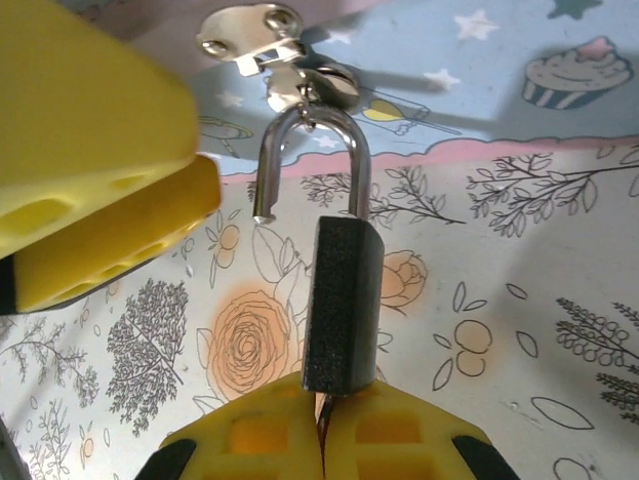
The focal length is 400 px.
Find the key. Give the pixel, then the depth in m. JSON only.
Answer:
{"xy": [321, 407], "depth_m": 0.074}

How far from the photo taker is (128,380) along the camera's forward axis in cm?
17.0

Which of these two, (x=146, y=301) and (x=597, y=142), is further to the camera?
(x=146, y=301)

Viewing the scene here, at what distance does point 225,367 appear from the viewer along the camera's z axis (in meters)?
0.140

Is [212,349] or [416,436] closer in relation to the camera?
[416,436]

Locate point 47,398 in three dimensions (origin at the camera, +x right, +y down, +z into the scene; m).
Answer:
(-0.141, 0.082, 0.205)

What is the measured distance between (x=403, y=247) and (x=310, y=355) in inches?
2.11

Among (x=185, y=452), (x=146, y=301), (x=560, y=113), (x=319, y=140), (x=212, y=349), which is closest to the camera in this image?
(x=185, y=452)

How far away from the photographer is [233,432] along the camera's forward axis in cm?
6.7

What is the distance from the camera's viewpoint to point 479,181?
107 millimetres

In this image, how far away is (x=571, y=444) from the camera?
81mm

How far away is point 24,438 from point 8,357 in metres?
0.062

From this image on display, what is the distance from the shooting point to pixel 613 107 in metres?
0.081

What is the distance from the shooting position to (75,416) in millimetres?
186

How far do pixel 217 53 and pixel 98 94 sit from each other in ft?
0.092

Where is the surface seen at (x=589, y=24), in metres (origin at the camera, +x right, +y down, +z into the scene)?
(0.044, -0.035, 0.064)

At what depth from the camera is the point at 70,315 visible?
215mm

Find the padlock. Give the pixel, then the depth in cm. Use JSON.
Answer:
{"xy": [342, 305], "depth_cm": 7.0}
